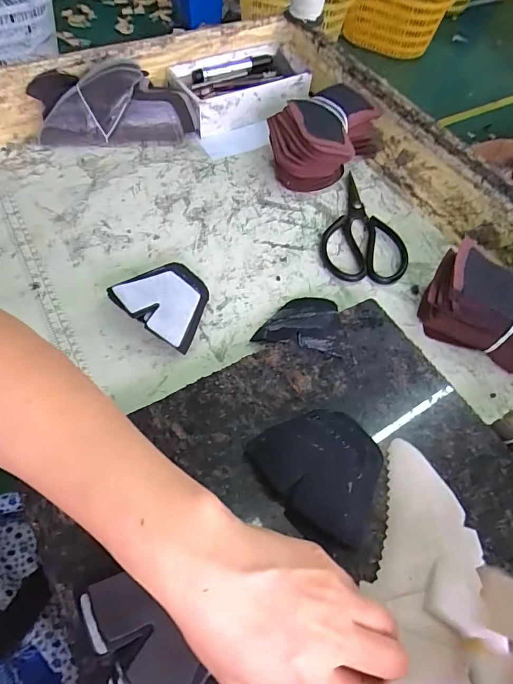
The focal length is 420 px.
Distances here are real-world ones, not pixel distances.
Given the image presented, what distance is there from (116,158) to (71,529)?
45.2cm

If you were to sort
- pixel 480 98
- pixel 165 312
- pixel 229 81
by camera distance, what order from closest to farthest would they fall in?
pixel 165 312 < pixel 229 81 < pixel 480 98

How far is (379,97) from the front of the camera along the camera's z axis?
547 millimetres

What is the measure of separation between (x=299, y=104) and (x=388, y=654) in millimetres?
542

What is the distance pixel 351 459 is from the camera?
1.047 ft

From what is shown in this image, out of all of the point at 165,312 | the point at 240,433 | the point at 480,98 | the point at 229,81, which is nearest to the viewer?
the point at 240,433

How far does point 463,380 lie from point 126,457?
0.334m

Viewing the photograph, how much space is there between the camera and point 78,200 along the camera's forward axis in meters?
0.500

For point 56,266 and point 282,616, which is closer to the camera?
point 282,616

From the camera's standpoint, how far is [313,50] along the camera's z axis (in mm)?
609

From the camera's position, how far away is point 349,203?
1.728 feet

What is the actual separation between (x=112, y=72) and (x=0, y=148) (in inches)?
6.79

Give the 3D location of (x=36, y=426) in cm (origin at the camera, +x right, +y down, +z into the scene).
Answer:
(-11.5, 4.4, 21.9)

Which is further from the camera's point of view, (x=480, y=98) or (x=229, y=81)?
(x=480, y=98)

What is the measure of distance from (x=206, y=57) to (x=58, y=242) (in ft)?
1.126

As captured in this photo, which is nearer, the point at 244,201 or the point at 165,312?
the point at 165,312

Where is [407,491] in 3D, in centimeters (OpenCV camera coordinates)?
(11.9, 11.9, 33.1)

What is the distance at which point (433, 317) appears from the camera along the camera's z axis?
42.4 centimetres

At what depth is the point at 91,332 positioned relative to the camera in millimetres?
412

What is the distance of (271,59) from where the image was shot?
624 millimetres

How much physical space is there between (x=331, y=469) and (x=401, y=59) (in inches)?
93.70

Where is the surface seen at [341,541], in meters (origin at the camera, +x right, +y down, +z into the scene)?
(0.061, 0.144, 0.301)

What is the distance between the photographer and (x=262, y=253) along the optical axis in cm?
48.2
